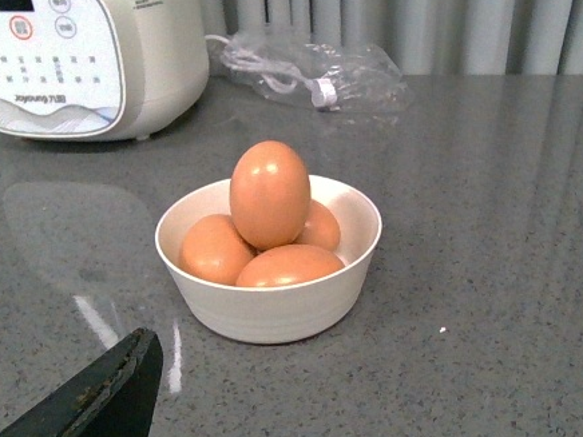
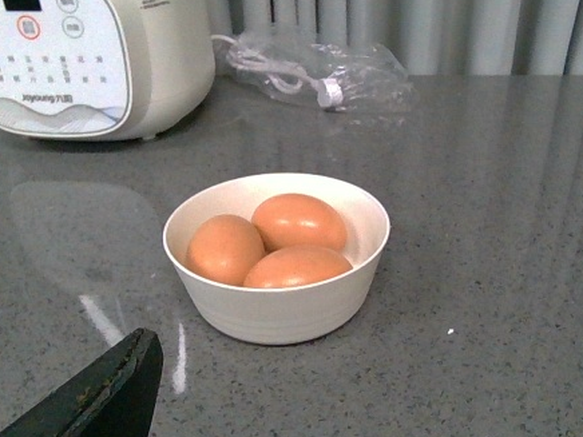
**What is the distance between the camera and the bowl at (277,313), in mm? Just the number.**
243

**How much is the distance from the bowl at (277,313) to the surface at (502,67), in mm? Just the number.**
599

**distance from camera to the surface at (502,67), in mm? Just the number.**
704

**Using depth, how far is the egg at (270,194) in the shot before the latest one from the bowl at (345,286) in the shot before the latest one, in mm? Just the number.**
58

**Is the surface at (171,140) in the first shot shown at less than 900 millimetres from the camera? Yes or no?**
Yes

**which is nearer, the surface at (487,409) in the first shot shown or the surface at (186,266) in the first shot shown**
surface at (487,409) in the first shot shown

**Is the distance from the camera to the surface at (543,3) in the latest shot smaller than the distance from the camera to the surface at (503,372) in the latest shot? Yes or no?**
No

